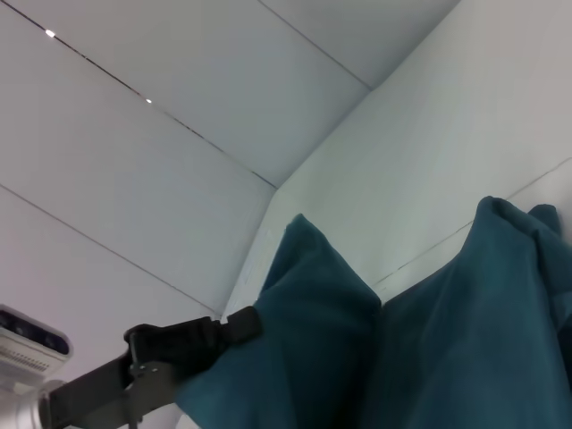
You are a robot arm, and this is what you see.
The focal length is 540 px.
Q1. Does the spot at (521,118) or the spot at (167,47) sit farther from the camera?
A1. spot at (167,47)

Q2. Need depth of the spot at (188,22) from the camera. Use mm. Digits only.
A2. 1076

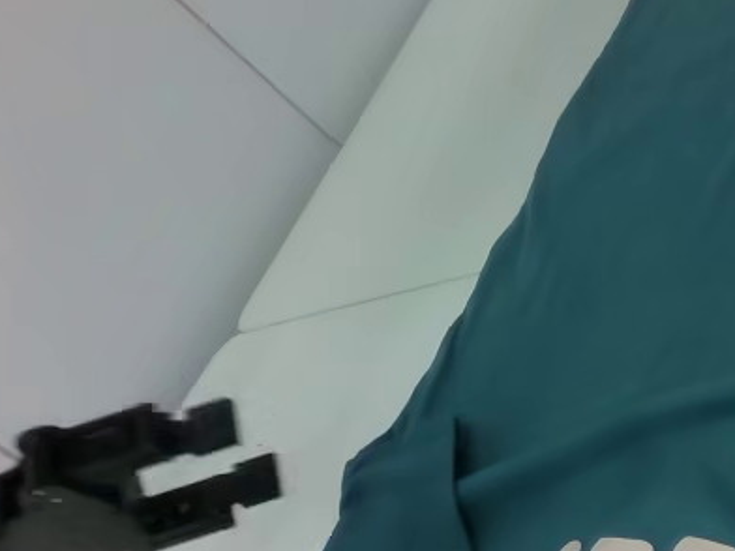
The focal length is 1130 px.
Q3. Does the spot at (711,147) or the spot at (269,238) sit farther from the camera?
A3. spot at (269,238)

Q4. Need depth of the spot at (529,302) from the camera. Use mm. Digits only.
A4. 589

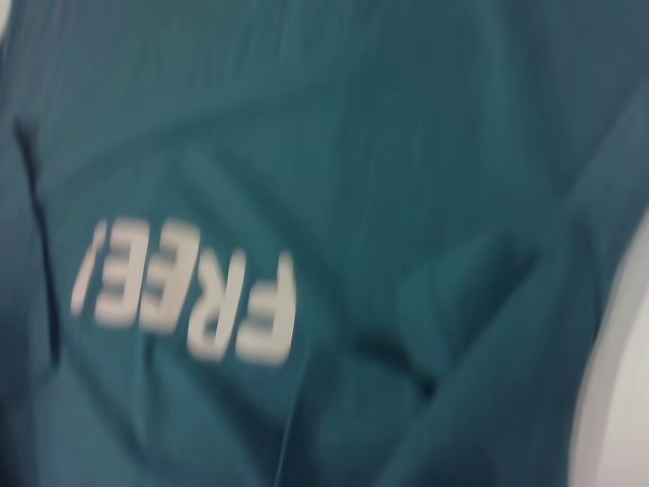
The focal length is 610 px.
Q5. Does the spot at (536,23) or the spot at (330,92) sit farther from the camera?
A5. spot at (330,92)

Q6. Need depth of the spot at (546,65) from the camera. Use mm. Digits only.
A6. 269

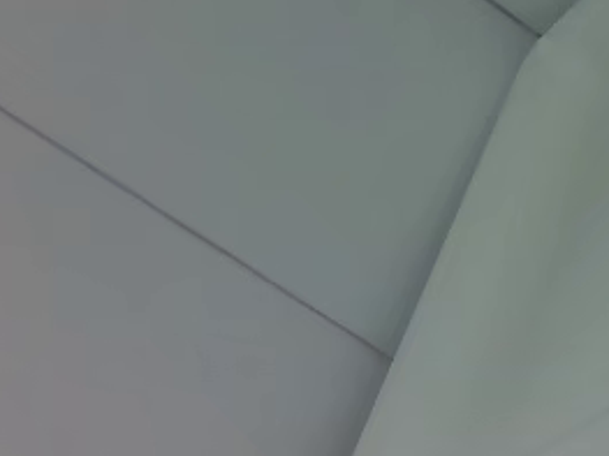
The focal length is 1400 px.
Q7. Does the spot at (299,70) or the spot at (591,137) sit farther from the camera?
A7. spot at (299,70)

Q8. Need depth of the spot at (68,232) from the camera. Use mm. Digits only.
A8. 1079

